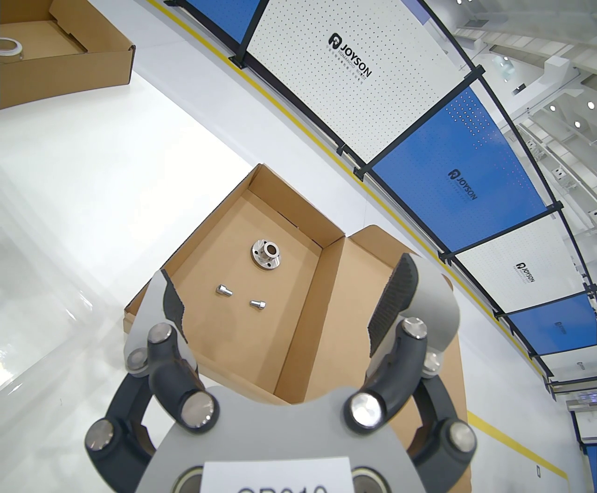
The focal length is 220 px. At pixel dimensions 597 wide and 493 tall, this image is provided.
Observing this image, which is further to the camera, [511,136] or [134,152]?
[511,136]

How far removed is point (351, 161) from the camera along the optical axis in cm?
171.8

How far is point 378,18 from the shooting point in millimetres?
1061

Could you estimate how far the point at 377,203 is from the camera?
1821mm

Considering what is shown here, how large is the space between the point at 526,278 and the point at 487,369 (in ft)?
3.053

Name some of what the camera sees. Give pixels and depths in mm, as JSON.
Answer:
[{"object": "raised collar", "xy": [265, 253], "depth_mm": 351}]

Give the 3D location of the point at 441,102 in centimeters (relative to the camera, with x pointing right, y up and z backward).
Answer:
(89.1, 83.8, -128.3)

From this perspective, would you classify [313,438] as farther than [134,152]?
No

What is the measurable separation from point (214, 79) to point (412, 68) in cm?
115.5

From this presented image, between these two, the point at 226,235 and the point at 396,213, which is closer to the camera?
the point at 226,235

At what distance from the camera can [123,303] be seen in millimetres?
245

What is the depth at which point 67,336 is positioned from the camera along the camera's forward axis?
0.678ft

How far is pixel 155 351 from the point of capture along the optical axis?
0.073m

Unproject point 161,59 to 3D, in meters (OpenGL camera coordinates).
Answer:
(-0.732, 1.020, -1.192)

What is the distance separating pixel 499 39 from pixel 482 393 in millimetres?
3327

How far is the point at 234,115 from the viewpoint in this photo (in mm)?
1313

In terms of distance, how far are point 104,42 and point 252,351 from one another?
550mm

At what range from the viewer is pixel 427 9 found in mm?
1016
